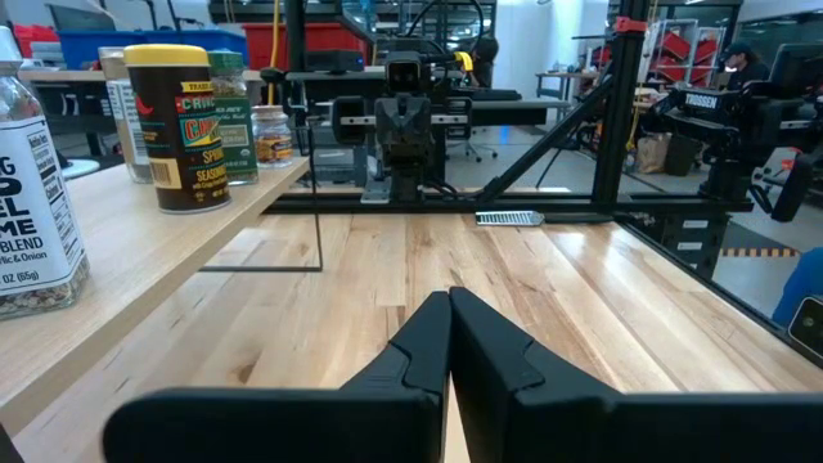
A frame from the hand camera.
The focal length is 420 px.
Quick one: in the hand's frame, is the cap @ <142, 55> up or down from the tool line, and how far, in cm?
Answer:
7 up
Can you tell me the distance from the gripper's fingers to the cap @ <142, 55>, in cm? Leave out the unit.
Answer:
27
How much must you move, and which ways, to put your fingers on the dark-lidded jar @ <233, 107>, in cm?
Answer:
17 to the left, 4 up and 27 forward
